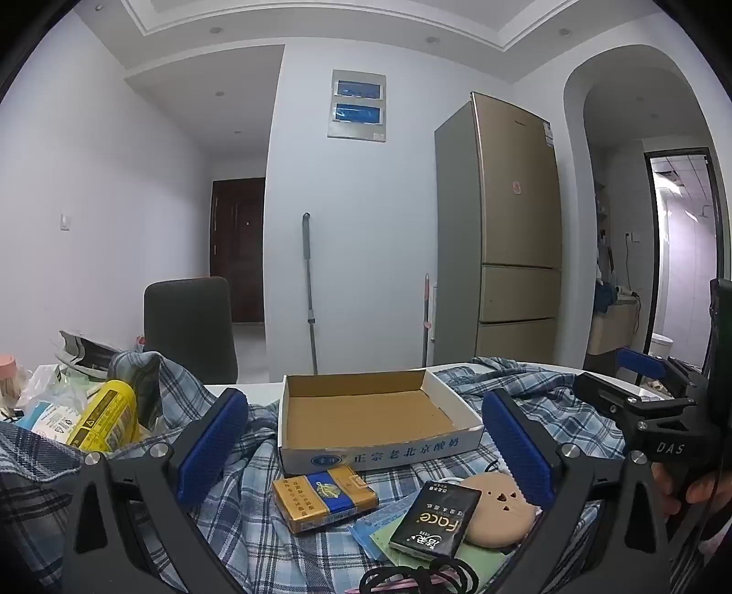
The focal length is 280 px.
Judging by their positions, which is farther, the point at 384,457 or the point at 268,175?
the point at 268,175

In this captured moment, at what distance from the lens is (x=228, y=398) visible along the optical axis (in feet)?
0.306

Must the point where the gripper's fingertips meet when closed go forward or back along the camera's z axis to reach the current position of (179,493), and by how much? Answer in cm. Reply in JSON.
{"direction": "back", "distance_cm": 7.9}

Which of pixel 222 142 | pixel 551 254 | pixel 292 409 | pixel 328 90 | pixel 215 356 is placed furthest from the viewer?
pixel 222 142

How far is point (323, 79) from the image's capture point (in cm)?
124.4

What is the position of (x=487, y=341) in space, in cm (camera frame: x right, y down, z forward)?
(53.8, 14.5, 115.5)

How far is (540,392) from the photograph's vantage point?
412mm

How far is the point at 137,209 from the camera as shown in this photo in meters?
1.660

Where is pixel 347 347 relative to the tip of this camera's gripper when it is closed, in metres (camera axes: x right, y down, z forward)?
(-0.098, 0.182, 1.414)

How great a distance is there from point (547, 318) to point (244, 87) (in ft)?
9.121

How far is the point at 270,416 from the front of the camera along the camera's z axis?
33.9cm

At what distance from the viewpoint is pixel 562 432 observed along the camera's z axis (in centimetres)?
30.4

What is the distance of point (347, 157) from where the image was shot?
1.375 m

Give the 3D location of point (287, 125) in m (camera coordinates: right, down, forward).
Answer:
(-0.431, -1.009, 1.273)

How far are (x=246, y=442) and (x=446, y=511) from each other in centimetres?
22.2

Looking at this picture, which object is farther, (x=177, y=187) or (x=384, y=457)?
(x=177, y=187)

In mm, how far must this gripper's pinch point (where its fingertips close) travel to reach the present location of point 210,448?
77

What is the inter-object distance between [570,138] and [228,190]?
13.643 ft

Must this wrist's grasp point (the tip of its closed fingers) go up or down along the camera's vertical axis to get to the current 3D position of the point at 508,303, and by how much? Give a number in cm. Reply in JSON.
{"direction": "up", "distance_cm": 5.6}

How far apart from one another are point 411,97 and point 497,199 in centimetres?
93.9

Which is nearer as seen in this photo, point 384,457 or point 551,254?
point 384,457

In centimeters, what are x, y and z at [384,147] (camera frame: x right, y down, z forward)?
(10.6, -90.4, 139.8)

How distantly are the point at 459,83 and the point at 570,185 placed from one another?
1.010 meters

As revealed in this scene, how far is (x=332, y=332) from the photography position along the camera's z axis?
1.516 metres

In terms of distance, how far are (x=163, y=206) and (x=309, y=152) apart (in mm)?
1904

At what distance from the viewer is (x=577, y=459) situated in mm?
56

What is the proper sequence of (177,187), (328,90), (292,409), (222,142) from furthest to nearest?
(222,142), (177,187), (328,90), (292,409)
